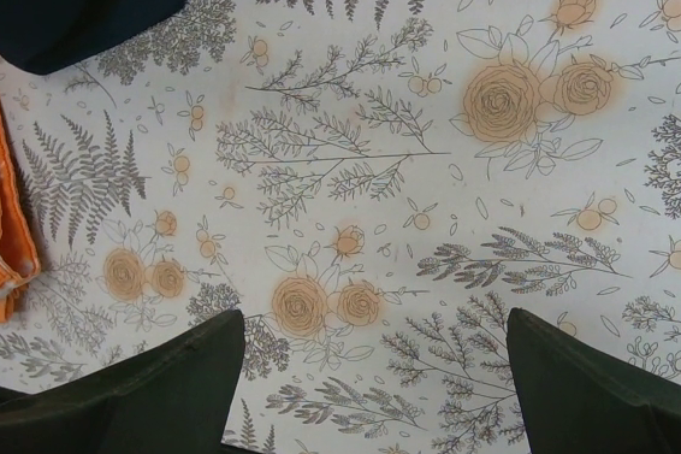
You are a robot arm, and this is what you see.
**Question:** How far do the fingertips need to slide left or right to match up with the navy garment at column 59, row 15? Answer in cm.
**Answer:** Roughly 20.9 cm left.

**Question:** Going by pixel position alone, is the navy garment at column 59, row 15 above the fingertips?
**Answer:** Yes.

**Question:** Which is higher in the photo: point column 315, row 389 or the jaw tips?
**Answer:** In the photo, the jaw tips appear higher than point column 315, row 389.

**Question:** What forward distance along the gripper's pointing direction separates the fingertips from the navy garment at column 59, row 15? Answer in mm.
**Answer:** About 237 mm.

